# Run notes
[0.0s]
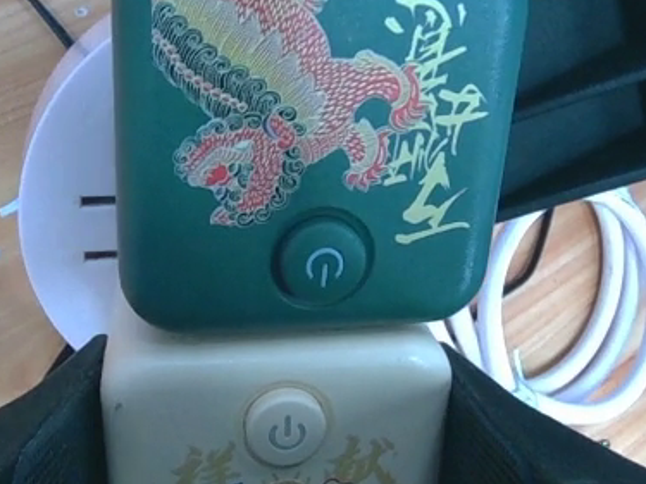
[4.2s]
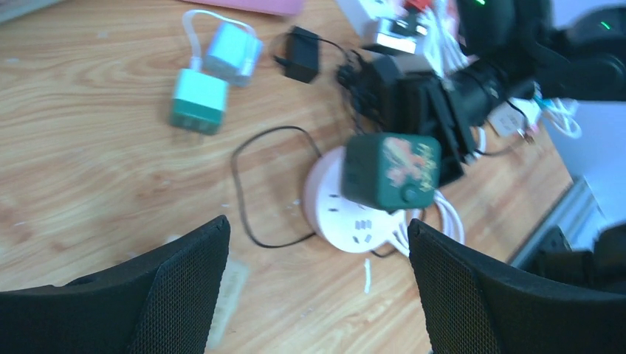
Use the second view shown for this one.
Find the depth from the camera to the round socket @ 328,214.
Approx. 11.1 in.
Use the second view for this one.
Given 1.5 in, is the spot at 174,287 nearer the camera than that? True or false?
False.
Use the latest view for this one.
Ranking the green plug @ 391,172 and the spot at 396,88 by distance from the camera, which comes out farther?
The spot at 396,88.
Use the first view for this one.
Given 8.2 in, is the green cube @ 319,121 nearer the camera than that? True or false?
True.
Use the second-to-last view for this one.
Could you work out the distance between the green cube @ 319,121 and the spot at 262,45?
Approx. 0.5 in.
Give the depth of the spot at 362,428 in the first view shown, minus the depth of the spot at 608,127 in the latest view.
-19.6 in.
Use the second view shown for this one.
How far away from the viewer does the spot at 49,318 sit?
Approx. 2.0 in.
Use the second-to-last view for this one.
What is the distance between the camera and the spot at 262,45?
Approx. 3.7 in.
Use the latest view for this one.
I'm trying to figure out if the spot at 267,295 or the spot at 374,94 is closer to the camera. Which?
The spot at 267,295.
